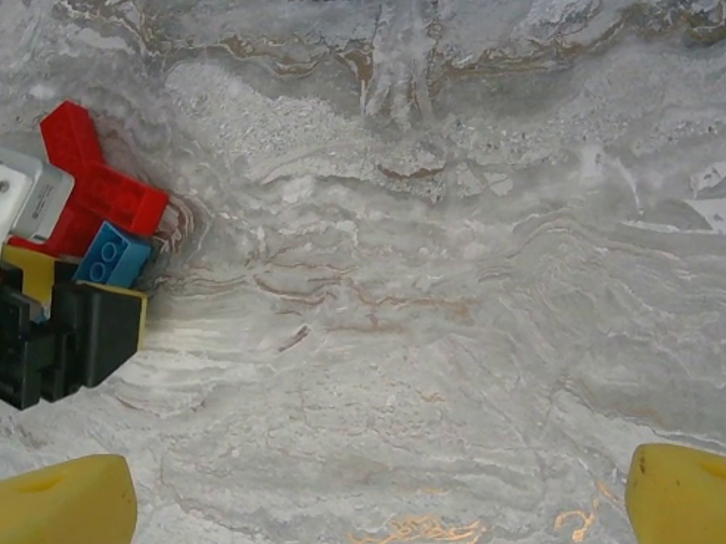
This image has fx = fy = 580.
camera-to-pixel (371, 52) distance: 348 mm
foreground pick, pixel (589, 70) vs pixel (118, 83): Pixel (589, 70)
pixel (704, 182)-pixel (658, 456) closer to camera: Pixel (658, 456)
farther one between pixel (108, 142) and pixel (496, 302): Pixel (108, 142)
point-to-point distance pixel (371, 52)–pixel (118, 83): 213 mm
dist pixel (589, 70) to pixel (658, 456): 256 mm
